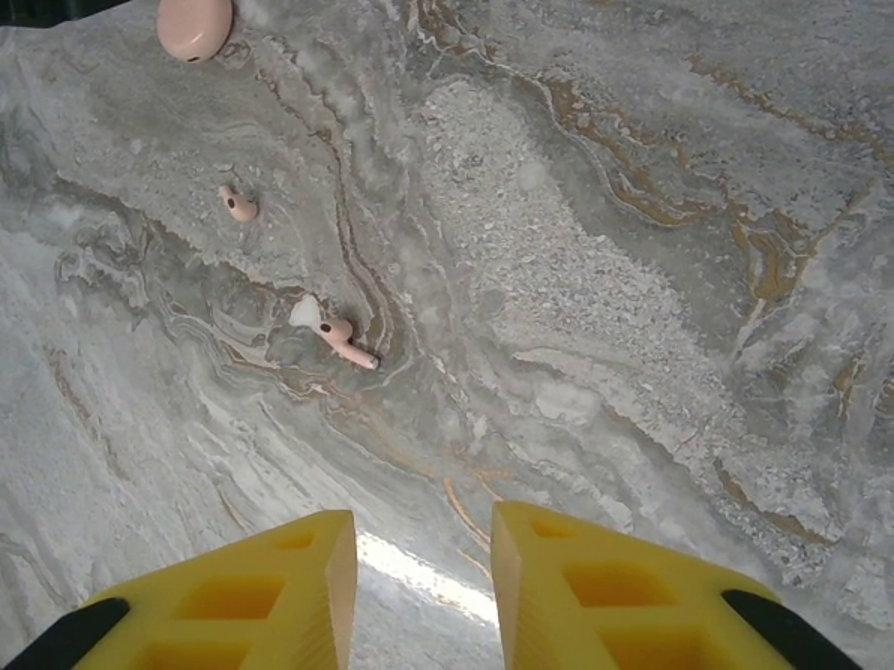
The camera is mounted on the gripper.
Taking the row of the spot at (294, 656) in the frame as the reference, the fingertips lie above it.
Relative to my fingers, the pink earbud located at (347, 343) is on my left.
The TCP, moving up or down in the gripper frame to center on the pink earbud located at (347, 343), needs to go 5.9 centimetres down.
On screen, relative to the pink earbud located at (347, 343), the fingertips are lower.
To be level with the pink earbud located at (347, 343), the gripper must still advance 17.1 centimetres.
